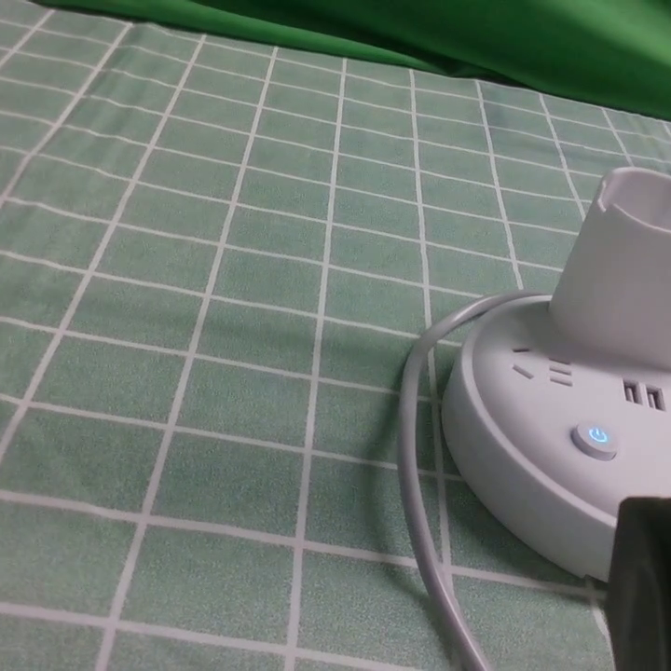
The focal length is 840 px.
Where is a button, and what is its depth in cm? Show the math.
Location: (595, 439)
Edges: (574, 429), (616, 451)
Apparent span = sqrt((616 - 574)**2 + (451 - 429)**2) = 47 px
True span ~ 1.5 cm
Distance = focal length * true span / apparent span = 840 * 1.5 / 47 = 26.8 cm
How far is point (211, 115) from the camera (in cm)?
49.8
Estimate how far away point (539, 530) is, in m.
0.283
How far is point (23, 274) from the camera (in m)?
0.351
